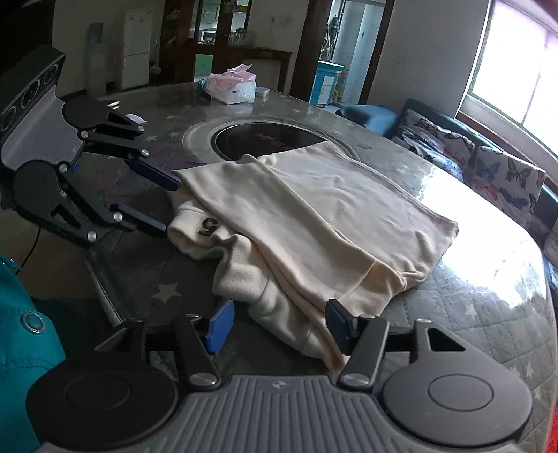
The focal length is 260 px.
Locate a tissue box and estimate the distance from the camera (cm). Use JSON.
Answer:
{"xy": [232, 90], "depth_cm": 55.6}

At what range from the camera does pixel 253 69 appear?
87.16 inches

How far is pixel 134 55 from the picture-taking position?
8.371 feet

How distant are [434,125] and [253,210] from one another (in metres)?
1.862

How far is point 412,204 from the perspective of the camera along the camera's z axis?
355mm

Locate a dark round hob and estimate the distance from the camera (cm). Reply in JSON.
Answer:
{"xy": [267, 140], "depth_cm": 44.7}

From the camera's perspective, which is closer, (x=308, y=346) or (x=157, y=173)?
(x=308, y=346)

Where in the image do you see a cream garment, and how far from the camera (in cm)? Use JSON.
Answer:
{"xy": [314, 216], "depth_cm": 26.4}

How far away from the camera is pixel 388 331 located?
0.085 m

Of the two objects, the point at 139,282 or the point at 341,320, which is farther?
the point at 139,282

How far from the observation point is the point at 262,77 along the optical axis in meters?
2.272

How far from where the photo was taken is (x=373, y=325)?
88 millimetres

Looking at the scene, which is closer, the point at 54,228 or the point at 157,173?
the point at 54,228

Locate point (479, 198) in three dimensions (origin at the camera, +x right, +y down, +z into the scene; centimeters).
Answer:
(48.5, -10.6, 48.3)

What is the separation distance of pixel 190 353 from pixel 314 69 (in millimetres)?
2827

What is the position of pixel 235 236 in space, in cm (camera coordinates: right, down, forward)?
(-3.4, -0.4, 20.6)

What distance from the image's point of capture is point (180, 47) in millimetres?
2710

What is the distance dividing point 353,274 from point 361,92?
2251 millimetres

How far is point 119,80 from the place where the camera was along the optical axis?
8.998ft

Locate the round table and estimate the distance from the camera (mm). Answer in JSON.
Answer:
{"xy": [471, 306], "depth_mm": 231}

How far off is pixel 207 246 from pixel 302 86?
2.637m
